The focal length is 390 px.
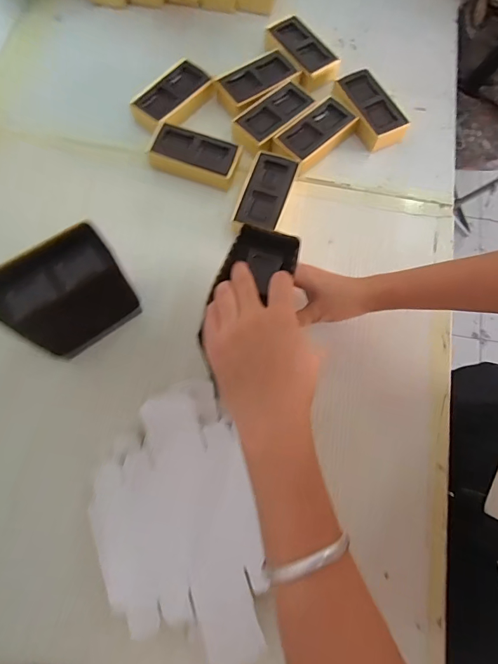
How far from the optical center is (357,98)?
549 mm

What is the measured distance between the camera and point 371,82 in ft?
1.819

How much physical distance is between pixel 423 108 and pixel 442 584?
0.632m

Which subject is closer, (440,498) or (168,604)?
(168,604)

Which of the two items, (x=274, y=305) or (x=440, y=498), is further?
(x=440, y=498)

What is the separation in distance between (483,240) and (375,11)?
3.077 ft

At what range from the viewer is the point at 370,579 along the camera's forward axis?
40.3cm

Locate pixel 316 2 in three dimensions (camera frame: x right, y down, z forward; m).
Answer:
(0.109, -0.534, 0.631)

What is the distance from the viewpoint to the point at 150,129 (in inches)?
21.20

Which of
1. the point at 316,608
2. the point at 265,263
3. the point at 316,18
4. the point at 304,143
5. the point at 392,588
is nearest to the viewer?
the point at 316,608

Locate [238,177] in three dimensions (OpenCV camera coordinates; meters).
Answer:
(-0.014, -0.211, 0.530)

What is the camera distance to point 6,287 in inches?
13.87

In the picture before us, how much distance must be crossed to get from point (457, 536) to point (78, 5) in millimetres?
929

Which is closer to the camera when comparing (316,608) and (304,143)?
(316,608)

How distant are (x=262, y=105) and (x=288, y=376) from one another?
44.5 centimetres

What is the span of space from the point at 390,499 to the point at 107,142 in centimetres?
60.8

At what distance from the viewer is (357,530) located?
16.84 inches

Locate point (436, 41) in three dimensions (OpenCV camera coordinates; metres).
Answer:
(0.303, -0.469, 0.628)

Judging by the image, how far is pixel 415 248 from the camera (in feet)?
1.687

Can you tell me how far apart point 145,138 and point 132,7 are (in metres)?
0.267

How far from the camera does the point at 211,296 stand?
1.026 feet

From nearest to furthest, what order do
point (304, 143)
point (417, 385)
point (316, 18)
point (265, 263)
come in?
point (265, 263)
point (417, 385)
point (304, 143)
point (316, 18)

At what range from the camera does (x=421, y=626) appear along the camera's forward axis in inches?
15.60
